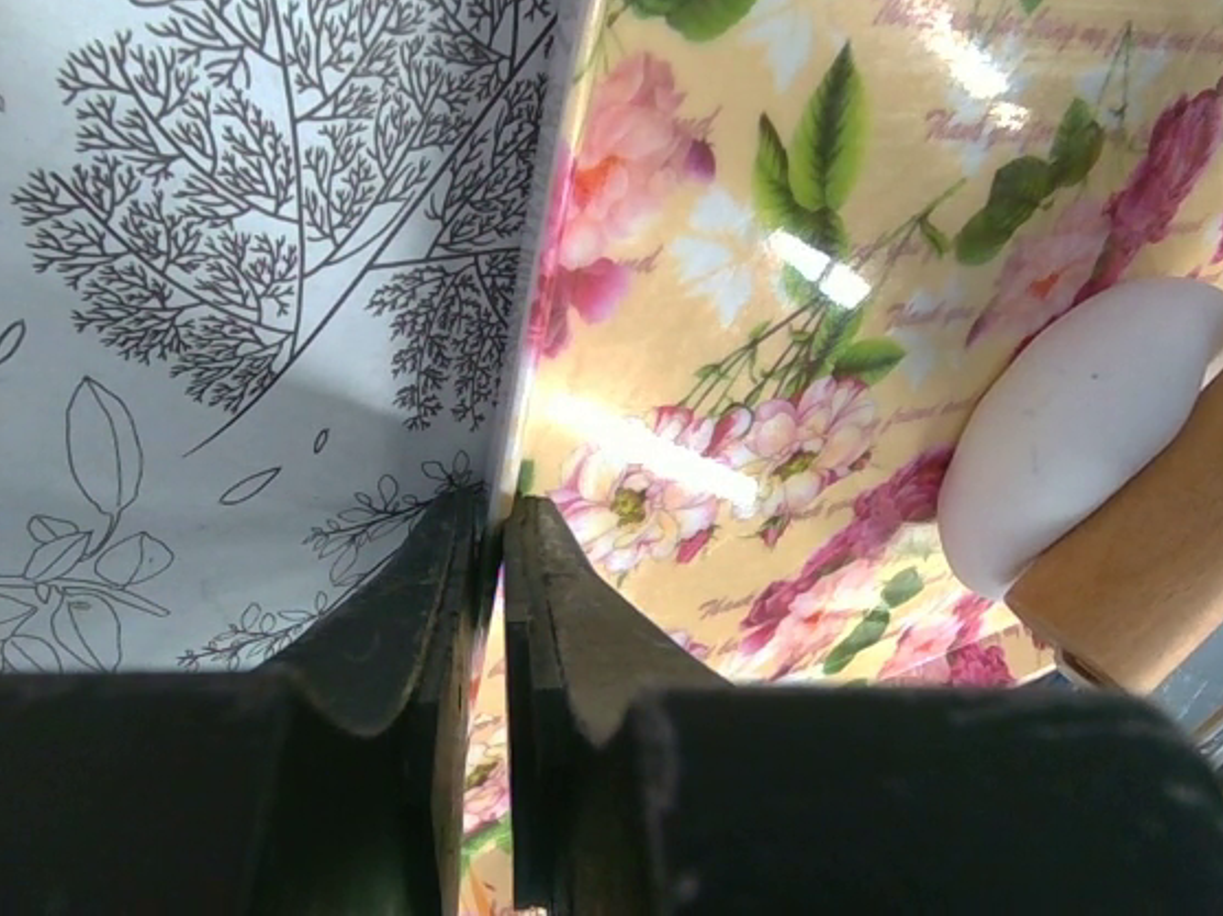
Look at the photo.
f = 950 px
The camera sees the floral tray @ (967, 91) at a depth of 15.0 cm.
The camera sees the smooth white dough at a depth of 19.3 cm.
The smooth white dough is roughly 3.3 cm across.
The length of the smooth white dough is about 7.6 cm.
